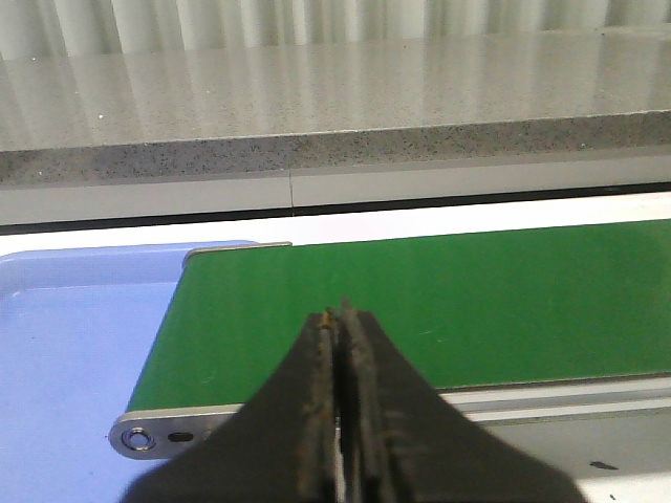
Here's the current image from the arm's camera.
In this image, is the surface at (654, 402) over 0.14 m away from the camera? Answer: yes
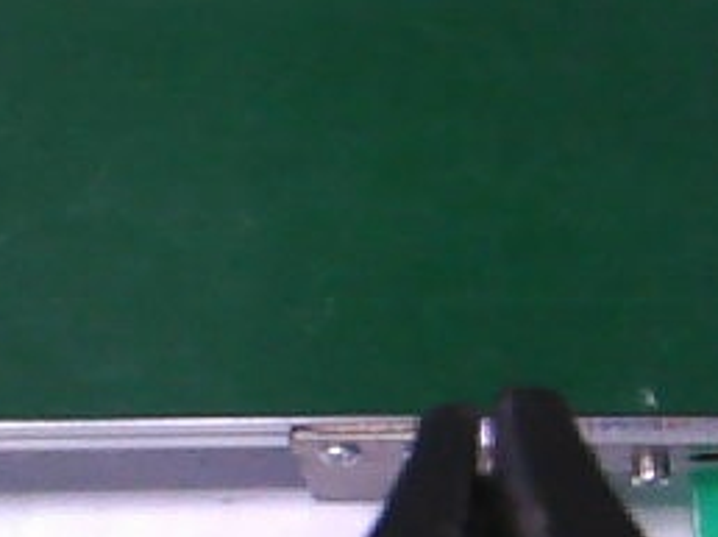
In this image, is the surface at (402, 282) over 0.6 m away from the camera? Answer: no
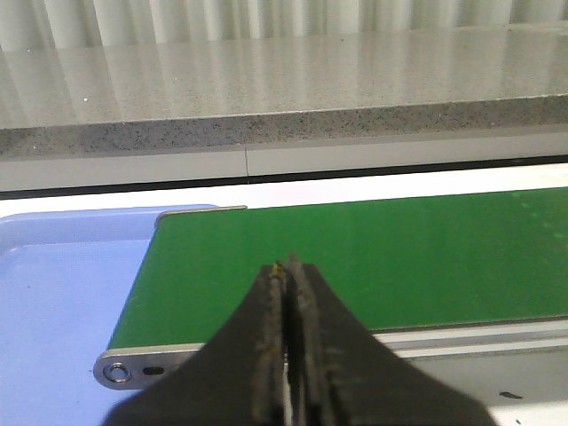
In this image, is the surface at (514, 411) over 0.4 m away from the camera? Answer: no
